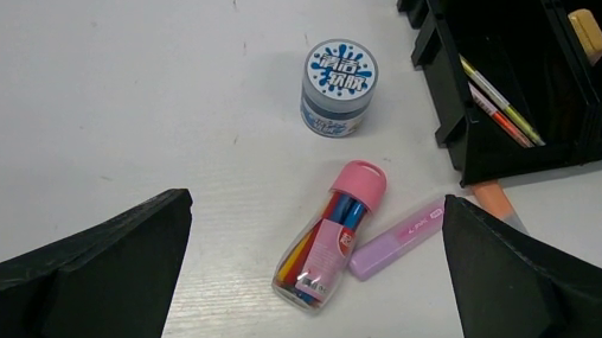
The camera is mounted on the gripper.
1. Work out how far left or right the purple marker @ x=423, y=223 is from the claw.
8.4 cm right
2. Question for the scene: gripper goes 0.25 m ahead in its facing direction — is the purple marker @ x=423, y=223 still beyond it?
no
